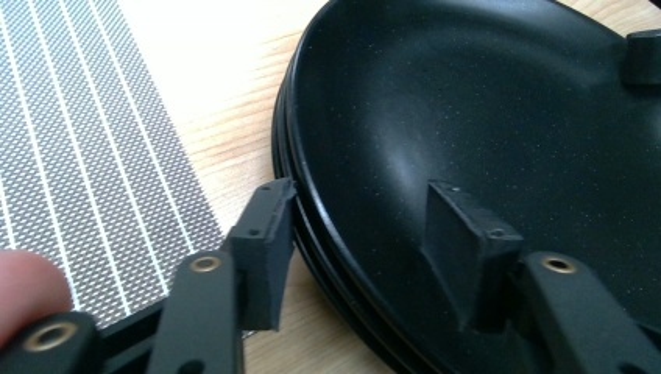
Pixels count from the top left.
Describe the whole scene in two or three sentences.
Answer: A stack of round, black, speckled dishes sits on a light wooden surface, with the gripper's black jaws on either side of the rim. A grey woven mat with white stripes lies to the left. A fingertip is visible at the left edge.
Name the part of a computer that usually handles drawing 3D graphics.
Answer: The graphics processor (GPU)
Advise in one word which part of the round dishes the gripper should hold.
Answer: Rim
Which is the more distant of the spot at [334, 331] and the spot at [243, 56]?
Answer: the spot at [243, 56]
Quick sanity check: the point at [484, 148] more than 0.4 m out from the camera? Return a boolean.
Answer: false
Which is further into the scene, the spot at [123, 33] or the spot at [21, 198]?
Answer: the spot at [123, 33]
Quick check: how far is the spot at [243, 56] from the point at [484, 148]? Roughly is fine.
Answer: 0.13 m
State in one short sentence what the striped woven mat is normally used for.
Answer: It is normally used to protect a table under dishes.
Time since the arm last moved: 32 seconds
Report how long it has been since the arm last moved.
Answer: 32 seconds
